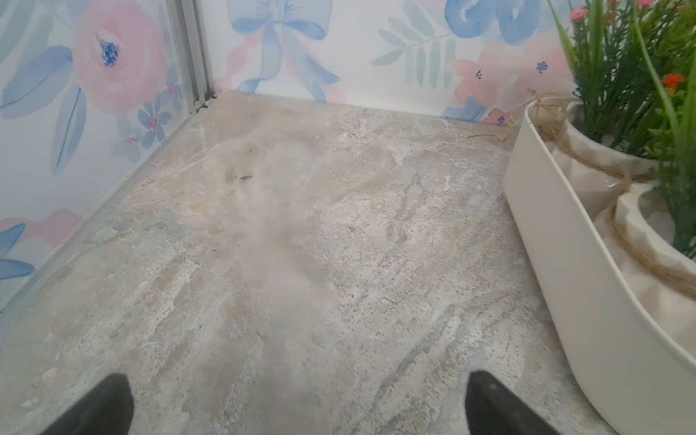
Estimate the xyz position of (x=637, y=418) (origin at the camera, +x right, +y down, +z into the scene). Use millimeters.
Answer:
(133, 87, 191)

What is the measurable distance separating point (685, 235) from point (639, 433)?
0.10m

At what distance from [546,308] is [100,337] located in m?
0.30

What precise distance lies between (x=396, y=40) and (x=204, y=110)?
0.26 meters

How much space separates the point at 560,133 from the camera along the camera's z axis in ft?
0.90

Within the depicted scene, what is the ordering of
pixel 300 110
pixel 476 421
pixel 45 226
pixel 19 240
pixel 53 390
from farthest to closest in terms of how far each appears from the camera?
pixel 300 110 → pixel 45 226 → pixel 19 240 → pixel 53 390 → pixel 476 421

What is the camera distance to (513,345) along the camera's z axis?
24.2 cm

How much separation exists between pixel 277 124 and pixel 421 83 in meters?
0.20

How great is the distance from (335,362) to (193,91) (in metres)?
0.43

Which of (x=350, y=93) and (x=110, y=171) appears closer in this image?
(x=110, y=171)

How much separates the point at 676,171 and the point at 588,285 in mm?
78

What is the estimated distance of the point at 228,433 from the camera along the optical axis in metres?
0.18

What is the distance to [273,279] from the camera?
0.830ft

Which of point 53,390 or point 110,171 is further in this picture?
point 110,171

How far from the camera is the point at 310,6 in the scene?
0.42m

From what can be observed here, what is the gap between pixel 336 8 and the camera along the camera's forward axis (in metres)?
0.41

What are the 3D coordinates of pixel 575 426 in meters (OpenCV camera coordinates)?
(0.119, 0.104, 0.213)

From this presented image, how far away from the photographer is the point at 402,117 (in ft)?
1.44

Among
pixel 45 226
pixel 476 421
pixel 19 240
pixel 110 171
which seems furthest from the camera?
pixel 110 171

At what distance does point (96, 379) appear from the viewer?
0.19 metres

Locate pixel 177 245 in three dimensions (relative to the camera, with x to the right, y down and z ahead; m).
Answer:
(-0.139, 0.021, 0.265)

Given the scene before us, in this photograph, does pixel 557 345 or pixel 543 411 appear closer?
pixel 543 411

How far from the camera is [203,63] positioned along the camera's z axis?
459mm
